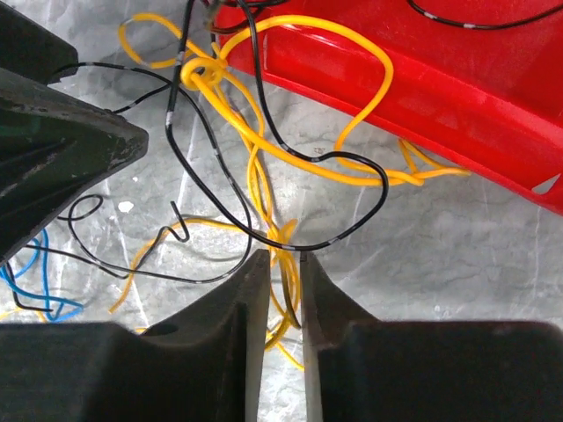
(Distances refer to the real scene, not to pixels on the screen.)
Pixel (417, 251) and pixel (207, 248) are 3.7 in apart.
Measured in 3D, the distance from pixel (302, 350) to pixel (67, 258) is 5.2 in.
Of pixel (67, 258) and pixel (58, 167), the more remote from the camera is pixel (67, 258).
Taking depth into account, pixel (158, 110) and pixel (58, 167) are 2.3 in apart.
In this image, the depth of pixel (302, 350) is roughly 7.2 in.
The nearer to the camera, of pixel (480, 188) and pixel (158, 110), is pixel (480, 188).
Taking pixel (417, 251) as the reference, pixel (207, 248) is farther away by 1.0 in.
